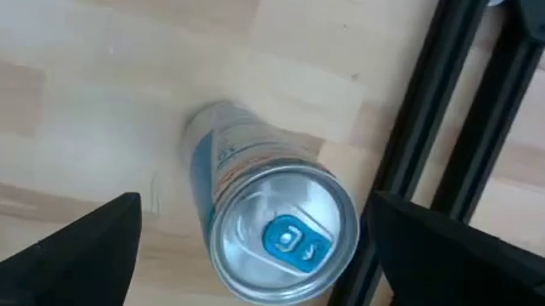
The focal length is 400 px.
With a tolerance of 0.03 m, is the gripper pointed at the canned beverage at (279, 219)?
yes
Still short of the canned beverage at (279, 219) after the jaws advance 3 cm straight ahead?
no
